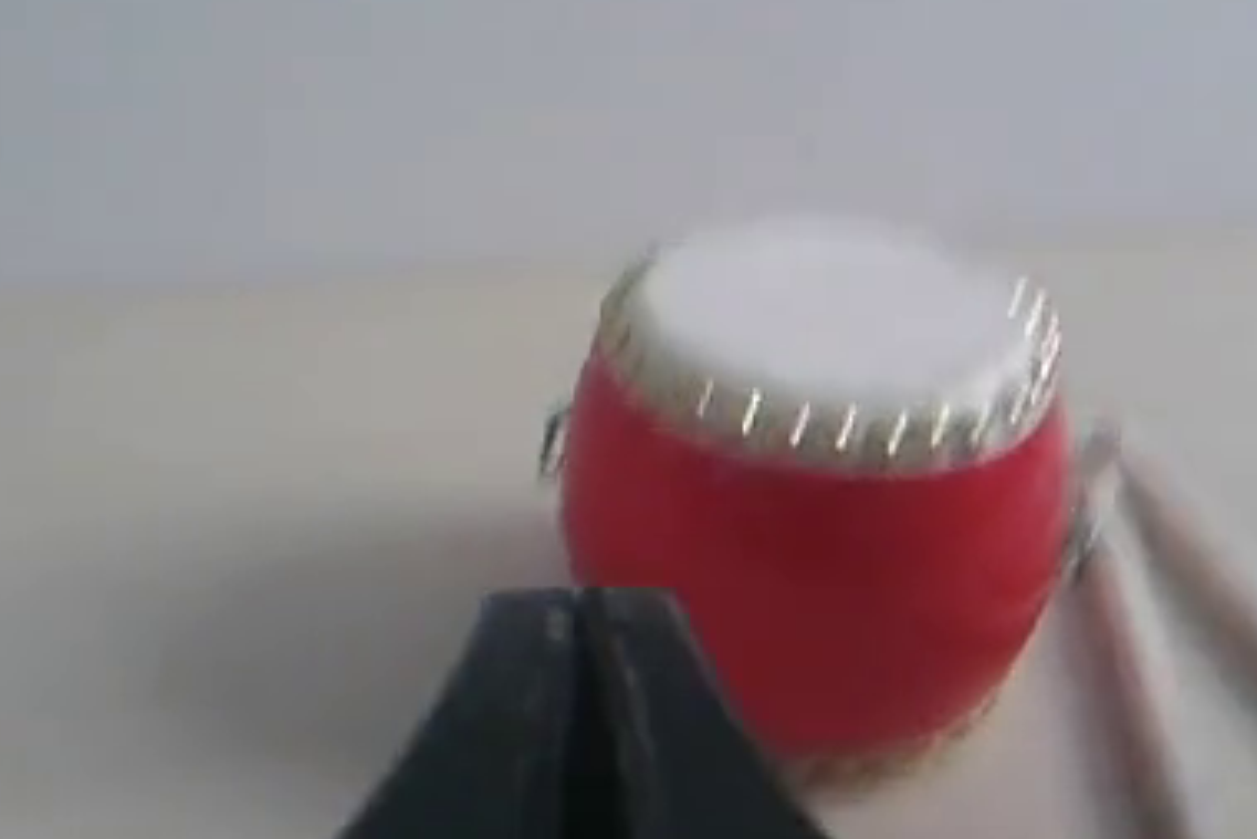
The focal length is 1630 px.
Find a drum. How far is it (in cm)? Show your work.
Location: (817, 449)
Opposite edges: (568, 405), (1062, 570)
Size in pixels = √((1062 - 568)² + (570 - 405)²) = 521 px
True size ≈ 13.7 cm
Depth = focal length × true size / size in pixels = 1630 × 13.7 / 521 = 42.9 cm
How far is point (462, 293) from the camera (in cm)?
69.2
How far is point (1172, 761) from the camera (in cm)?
44.2
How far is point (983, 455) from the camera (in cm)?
39.7
